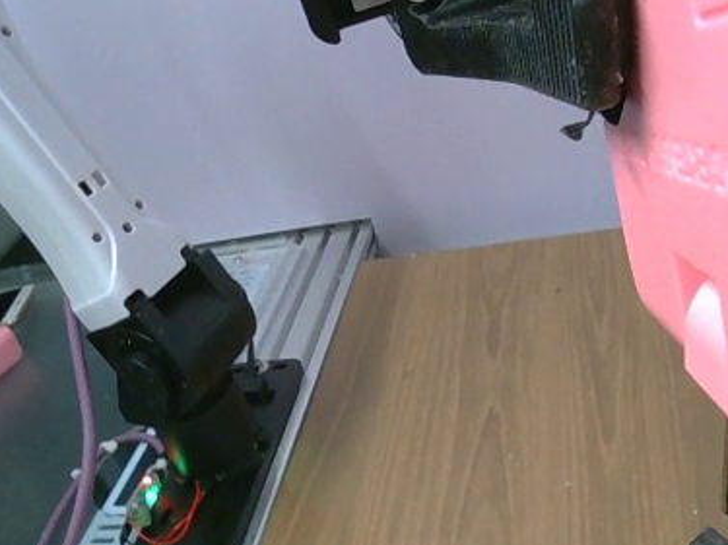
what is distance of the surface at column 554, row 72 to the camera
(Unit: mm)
roughly 91 mm
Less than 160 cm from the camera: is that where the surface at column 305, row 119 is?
yes
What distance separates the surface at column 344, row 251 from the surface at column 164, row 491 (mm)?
roughly 310 mm
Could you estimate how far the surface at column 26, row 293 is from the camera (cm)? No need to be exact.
roughly 81 cm
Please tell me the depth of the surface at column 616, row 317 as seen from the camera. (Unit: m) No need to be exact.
roughly 0.54 m
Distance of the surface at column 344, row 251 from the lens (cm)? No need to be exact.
roughly 72 cm
